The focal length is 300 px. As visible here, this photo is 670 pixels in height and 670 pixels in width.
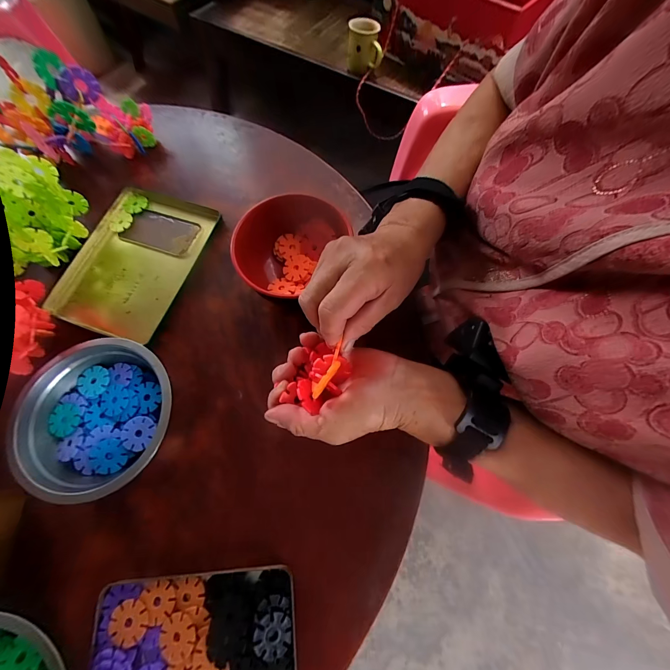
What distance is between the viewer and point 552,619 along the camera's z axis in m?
0.677

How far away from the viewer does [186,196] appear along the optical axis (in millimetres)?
415

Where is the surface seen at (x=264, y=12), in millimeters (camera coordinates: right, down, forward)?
(-203, -929, 877)

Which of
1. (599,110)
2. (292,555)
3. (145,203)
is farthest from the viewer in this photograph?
(145,203)

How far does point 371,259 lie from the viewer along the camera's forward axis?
19.7 centimetres

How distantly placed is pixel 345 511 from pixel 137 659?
206mm

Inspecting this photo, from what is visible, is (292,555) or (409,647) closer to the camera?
(292,555)

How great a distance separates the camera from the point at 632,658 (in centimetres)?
65.1

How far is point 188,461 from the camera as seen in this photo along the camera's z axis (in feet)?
1.010

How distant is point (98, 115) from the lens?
418 millimetres

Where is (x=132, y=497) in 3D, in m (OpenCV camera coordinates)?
(-0.196, 0.157, 0.295)

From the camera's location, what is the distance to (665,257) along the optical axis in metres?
0.127

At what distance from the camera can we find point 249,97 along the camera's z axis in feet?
3.389

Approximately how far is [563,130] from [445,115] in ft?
1.016

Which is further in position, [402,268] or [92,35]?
[92,35]

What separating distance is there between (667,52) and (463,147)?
0.151 metres

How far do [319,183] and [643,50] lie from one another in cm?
33.3

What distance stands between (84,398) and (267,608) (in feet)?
0.865

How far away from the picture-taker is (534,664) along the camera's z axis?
0.653 meters

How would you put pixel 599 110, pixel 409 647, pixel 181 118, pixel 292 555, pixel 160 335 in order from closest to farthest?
pixel 599 110
pixel 292 555
pixel 160 335
pixel 181 118
pixel 409 647

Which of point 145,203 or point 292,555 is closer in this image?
point 292,555

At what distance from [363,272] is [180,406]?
0.254 m

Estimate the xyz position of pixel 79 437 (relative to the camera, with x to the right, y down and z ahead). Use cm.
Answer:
(-24.8, 9.9, 29.5)
